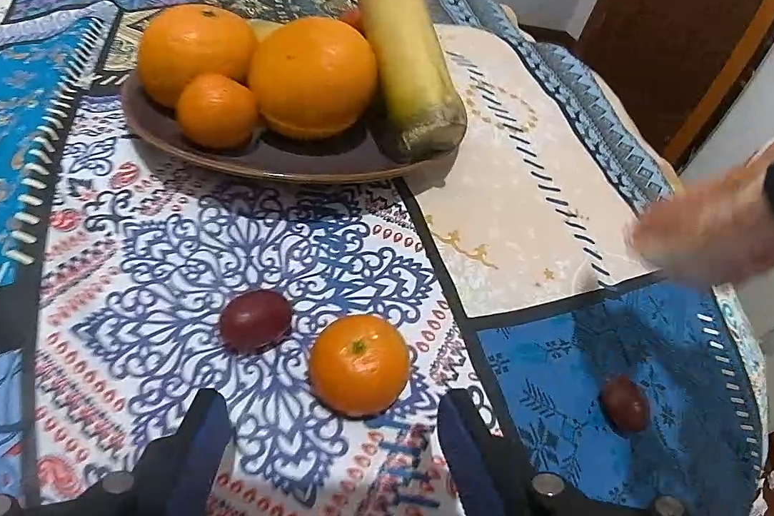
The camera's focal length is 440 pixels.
Does the dark red fruit at column 254, row 319 measure less than 0.06m from side to side?
A: Yes B: No
=> A
how far the brown plate at column 345, row 158 from the dark red fruit at column 254, row 319
A: 0.095m B: 0.051m
=> A
Estimate the camera's range to the dark red fruit at column 254, row 319.
A: 0.286m B: 0.152m C: 0.537m
=> B
From the camera, how far is the brown plate at column 345, row 158?
A: 0.205m B: 0.832m C: 1.678m D: 0.413m
=> A
